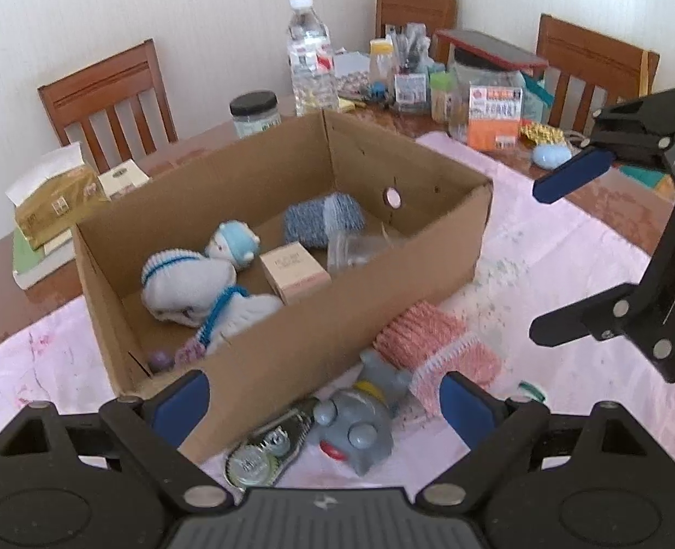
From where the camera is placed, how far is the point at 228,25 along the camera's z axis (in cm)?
114.1

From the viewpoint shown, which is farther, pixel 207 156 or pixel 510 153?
pixel 510 153

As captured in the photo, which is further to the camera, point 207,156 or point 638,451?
point 207,156

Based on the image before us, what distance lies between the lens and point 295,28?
19.35 inches

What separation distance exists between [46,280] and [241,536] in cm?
51.7

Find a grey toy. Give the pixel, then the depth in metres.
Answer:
[357, 420], 0.235 metres

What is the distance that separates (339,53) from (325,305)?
139.0 cm

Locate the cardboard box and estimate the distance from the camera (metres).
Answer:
(307, 343), 0.242 metres

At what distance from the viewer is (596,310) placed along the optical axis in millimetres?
139

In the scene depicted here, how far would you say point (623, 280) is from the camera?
0.336 meters

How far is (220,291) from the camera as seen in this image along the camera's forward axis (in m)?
0.335

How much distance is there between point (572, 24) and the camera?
829 millimetres

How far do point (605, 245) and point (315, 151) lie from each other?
0.337 metres

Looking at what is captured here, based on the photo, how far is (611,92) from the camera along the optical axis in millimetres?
814

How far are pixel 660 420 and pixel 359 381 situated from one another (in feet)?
0.812

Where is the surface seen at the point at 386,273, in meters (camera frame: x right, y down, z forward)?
(0.030, -0.001, 0.252)

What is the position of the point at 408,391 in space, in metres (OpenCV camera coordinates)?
(0.048, 0.078, 0.262)

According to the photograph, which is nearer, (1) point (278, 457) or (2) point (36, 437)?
(2) point (36, 437)

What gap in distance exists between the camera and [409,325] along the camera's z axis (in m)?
0.288
